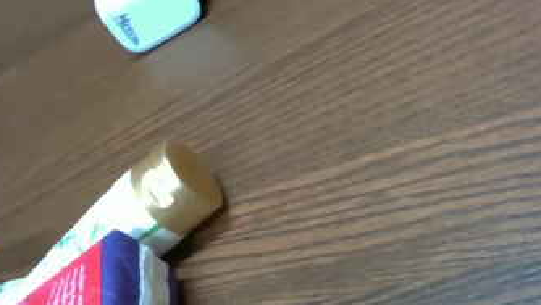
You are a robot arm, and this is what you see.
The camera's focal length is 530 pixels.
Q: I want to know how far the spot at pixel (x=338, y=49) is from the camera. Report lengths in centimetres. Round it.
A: I'd estimate 33cm.
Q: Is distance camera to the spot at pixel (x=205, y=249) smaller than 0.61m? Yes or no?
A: Yes.
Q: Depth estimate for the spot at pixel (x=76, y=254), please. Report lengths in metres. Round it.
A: About 0.27m.
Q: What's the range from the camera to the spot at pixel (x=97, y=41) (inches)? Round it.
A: Maybe 23in.
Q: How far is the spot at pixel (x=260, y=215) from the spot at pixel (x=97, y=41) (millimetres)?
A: Somewhere around 396mm.
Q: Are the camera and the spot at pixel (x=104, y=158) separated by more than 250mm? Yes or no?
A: Yes.
